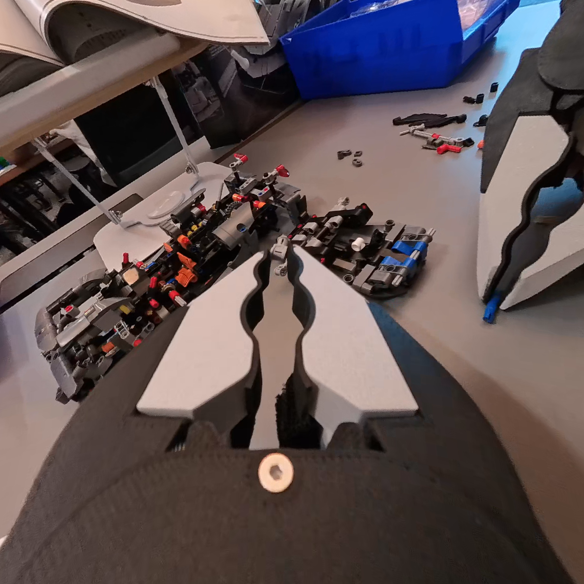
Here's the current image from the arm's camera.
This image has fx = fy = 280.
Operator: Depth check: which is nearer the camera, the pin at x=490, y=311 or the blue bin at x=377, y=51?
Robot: The pin.
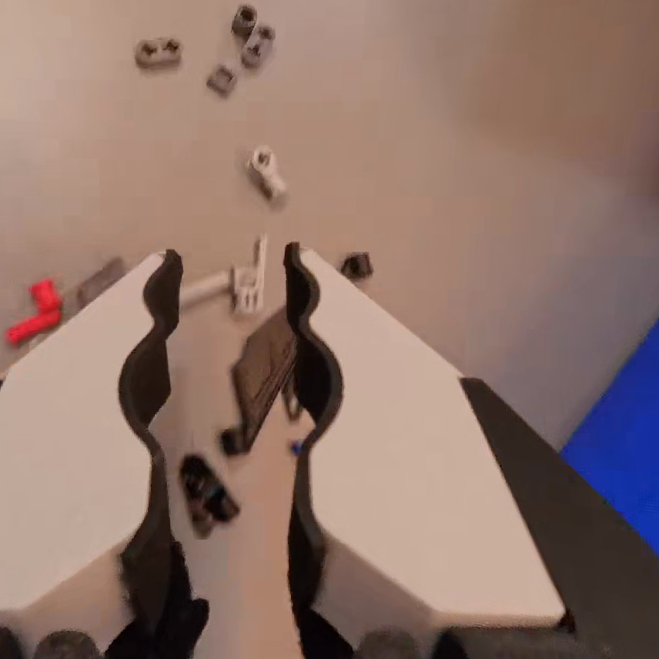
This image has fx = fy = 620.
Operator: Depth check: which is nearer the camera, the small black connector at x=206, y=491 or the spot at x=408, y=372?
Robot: The spot at x=408, y=372.
